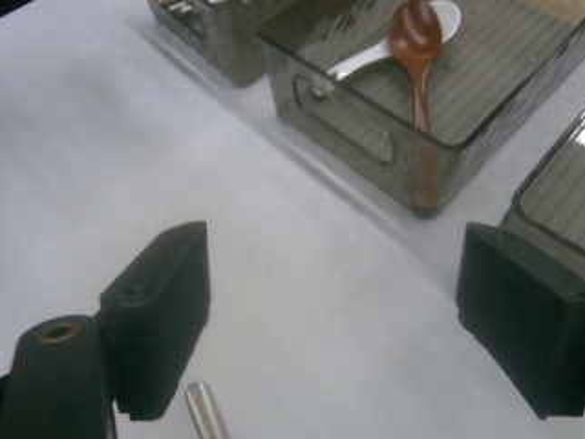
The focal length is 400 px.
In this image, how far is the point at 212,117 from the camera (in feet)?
1.073

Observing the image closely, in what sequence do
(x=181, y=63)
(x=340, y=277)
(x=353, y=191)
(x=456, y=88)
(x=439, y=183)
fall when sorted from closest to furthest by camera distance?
(x=439, y=183), (x=340, y=277), (x=353, y=191), (x=456, y=88), (x=181, y=63)

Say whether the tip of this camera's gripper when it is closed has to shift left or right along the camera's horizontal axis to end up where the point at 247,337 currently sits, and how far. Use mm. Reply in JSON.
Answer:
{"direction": "left", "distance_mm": 37}

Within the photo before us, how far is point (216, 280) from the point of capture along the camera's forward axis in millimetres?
259

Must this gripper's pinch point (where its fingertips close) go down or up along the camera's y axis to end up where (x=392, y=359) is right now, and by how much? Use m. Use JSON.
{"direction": "down", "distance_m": 0.071}

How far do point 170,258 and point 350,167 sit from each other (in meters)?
0.219

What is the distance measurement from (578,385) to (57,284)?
0.293m

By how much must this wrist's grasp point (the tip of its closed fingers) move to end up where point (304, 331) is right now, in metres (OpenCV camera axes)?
(-0.003, 0.058, 0.124)

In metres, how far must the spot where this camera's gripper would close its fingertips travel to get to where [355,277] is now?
0.143

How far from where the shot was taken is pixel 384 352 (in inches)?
8.90

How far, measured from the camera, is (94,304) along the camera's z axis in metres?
0.260

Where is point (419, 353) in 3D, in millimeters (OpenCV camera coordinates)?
(72, 76, 223)

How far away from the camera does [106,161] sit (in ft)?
1.042

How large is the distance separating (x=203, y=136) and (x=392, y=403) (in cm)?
23.3

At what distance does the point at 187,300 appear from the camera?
8.1cm

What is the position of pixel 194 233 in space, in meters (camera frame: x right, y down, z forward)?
(-0.022, 0.003, 0.089)

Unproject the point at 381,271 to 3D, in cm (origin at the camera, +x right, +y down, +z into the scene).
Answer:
(5.6, 3.3, 24.9)

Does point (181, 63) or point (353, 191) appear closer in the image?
point (353, 191)

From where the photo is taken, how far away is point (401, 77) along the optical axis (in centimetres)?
32.0

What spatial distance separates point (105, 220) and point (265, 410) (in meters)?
0.177

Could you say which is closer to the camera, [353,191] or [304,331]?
[304,331]

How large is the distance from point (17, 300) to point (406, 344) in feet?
0.841

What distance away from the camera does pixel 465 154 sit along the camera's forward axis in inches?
8.12

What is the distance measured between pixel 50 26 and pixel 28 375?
0.472 meters

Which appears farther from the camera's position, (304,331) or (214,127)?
(214,127)

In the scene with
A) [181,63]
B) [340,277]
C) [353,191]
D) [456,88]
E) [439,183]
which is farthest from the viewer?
[181,63]

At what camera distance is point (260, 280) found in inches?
10.05
